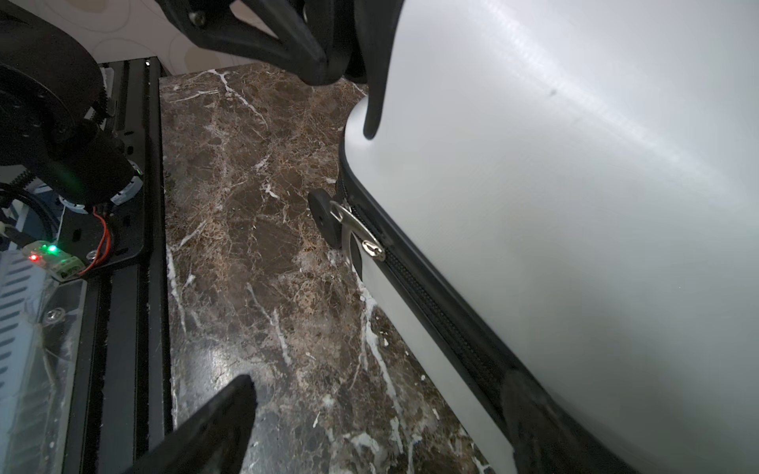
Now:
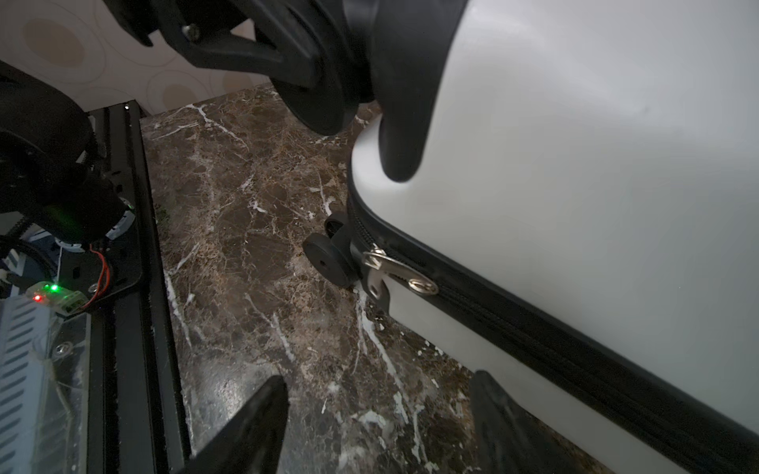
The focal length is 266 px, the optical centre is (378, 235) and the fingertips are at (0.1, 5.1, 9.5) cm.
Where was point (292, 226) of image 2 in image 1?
[304, 217]
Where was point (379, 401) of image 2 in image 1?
[374, 424]
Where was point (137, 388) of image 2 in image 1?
[126, 368]
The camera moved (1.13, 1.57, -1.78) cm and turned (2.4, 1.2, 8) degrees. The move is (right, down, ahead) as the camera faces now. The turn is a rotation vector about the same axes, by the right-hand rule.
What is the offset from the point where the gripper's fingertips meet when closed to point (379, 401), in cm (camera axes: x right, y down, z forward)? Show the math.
Match in image 1: (374, 424)
Lens distortion: small
Without the rotation = (374, 424) rotated by (-2.4, -1.2, -8) degrees = (396, 440)
Disparity in y = 440 - 401 = 39 px
Pixels from centre = 440 - 235 = 205 px
Depth = (focal length * move down - pixels from centre * move ahead) / disparity = (266 * 1.57 - 205 * (-1.78)) / 39 = (417.62 - (-364.9)) / 39 = 782.52 / 39 = 20.1 cm
Right of the camera: about 0.1 cm
Down from the camera: about 11.8 cm
Offset = (right, down, depth) - fingertips = (0.1, 11.8, 20.1) - (0.1, 5.1, 9.5) = (0.0, 6.7, 10.6) cm
If I closed now, would that point be between the fingertips? no
